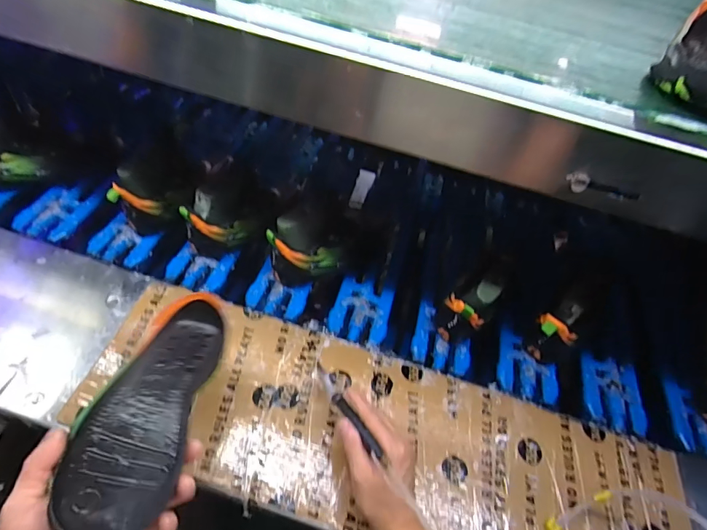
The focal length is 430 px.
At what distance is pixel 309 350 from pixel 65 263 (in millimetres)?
401

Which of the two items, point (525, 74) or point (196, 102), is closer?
point (525, 74)

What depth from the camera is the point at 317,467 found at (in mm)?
522

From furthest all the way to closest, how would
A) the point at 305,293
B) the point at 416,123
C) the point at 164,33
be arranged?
1. the point at 416,123
2. the point at 164,33
3. the point at 305,293

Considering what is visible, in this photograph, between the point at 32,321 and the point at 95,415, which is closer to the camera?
the point at 95,415

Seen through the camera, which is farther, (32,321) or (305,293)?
(305,293)

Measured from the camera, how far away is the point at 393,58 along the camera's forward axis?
39.3 cm

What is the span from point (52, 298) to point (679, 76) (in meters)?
0.794

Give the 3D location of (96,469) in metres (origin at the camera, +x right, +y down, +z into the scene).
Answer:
(-0.217, 0.172, 0.350)

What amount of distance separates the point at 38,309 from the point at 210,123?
0.608 meters

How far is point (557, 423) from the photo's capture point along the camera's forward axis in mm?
630

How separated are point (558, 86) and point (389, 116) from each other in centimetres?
64.4

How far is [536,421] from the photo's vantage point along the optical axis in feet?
2.037

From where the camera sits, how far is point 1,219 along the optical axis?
75.6 cm

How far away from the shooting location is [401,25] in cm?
44.5

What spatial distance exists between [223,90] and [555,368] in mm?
839

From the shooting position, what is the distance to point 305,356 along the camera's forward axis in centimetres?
61.5

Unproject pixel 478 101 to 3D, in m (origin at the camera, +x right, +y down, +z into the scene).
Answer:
(0.261, -0.342, 0.922)

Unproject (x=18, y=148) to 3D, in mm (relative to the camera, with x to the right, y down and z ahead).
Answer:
(-578, -201, 722)

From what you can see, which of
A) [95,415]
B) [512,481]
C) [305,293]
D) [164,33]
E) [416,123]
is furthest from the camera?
[416,123]

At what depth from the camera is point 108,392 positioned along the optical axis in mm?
400

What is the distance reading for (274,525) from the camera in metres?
0.627

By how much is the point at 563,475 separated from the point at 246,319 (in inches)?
19.12
